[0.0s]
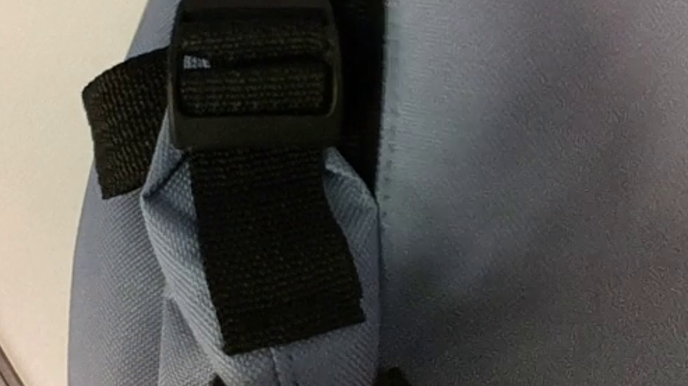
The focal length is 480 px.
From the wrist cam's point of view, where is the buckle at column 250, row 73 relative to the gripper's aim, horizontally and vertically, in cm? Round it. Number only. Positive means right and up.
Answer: -2, 5
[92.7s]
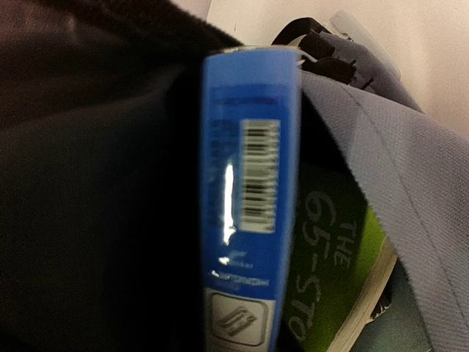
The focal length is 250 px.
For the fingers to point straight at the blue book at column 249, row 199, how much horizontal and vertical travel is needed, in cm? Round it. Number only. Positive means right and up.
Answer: 0, 6
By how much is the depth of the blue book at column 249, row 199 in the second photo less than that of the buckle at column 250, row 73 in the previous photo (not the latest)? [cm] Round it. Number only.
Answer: 5
